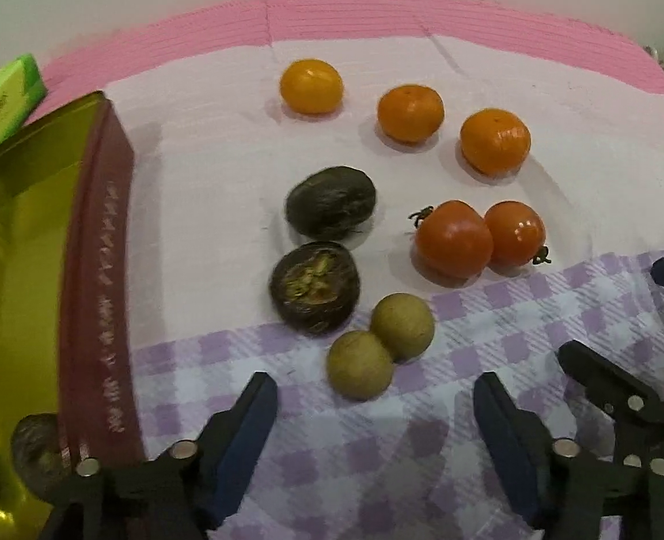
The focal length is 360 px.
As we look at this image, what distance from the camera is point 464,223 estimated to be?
0.450ft

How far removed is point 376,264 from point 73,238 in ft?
0.43

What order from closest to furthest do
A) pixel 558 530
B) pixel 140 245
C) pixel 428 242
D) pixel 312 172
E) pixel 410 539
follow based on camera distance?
pixel 558 530 < pixel 410 539 < pixel 428 242 < pixel 140 245 < pixel 312 172

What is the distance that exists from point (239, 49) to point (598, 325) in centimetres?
32.6

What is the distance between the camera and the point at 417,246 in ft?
0.49

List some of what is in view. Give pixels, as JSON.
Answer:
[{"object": "dark wrinkled passion fruit", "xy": [37, 450]}]

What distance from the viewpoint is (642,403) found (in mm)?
87

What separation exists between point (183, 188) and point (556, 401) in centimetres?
21.4

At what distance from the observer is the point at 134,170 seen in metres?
0.19

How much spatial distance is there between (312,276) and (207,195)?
0.09 metres

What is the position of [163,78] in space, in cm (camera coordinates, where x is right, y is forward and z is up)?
(-14.3, 23.9, 15.7)

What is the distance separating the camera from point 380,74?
0.764 ft

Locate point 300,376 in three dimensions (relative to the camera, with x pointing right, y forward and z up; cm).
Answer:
(-1.3, 13.5, -4.1)

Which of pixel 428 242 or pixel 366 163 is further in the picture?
pixel 366 163

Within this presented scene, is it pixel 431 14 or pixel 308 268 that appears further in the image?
pixel 431 14

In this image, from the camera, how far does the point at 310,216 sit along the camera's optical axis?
0.470 feet

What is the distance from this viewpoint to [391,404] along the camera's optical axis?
0.13m

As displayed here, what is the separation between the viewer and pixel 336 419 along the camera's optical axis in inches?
4.99
